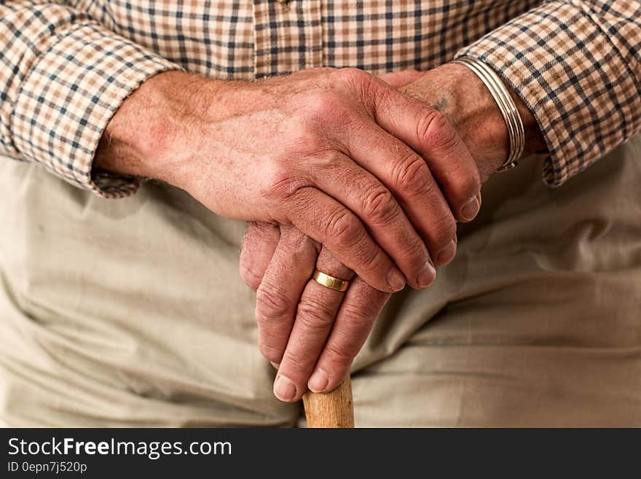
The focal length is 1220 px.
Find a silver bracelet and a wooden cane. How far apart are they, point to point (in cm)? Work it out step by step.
Silver bracelet: at (503, 108), depth ≈ 72.5 cm
Wooden cane: at (331, 407), depth ≈ 72.4 cm
Gap across the image ≈ 20.4 cm
Depth gap = 72.5 - 72.4 = 0.1 cm
Total distance = √(gap across the image² + depth gap²) = √(20.4² + 0.1²) = 20.4 cm
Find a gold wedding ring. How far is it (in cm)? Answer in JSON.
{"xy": [330, 281], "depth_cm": 70.4}
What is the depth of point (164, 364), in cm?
81.2
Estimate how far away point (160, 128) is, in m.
0.73
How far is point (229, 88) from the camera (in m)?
0.73
